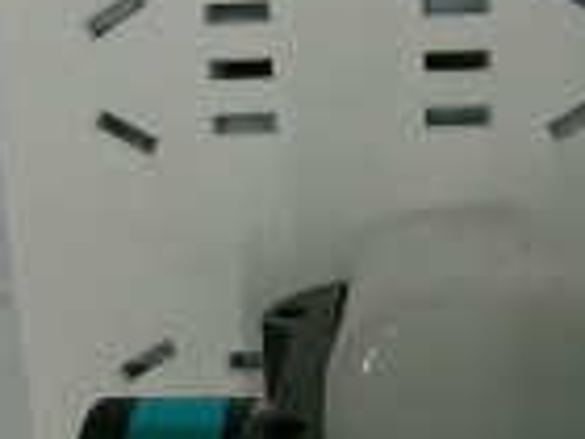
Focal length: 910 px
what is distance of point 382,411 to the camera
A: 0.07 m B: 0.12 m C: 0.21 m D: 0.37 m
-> A
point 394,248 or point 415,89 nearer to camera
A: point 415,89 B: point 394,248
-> B
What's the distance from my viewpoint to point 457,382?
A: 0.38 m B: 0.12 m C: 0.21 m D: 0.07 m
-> D
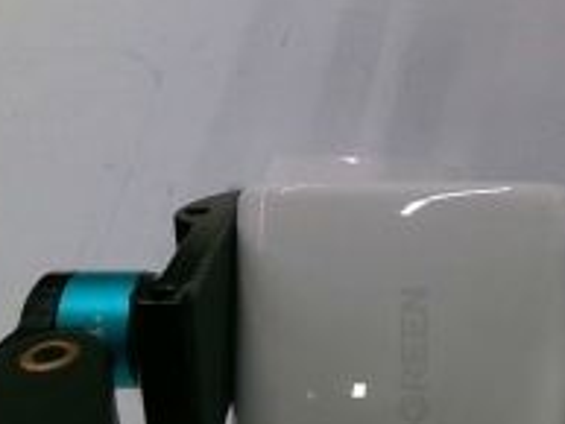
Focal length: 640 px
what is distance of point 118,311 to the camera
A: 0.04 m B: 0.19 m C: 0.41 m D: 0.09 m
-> D
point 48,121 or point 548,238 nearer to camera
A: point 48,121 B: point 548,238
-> B
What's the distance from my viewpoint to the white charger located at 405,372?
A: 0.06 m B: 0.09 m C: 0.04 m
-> B
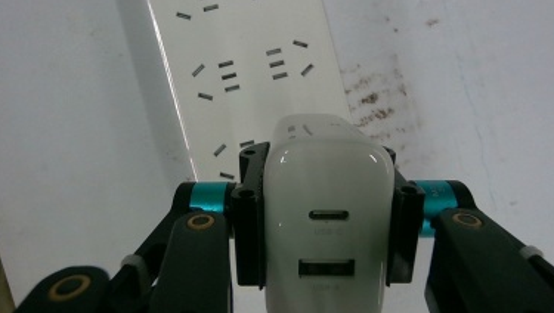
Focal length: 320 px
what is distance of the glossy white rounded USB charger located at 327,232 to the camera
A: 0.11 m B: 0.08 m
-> B
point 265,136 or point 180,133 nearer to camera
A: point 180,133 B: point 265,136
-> B
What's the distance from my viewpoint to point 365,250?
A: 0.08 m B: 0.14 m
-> A
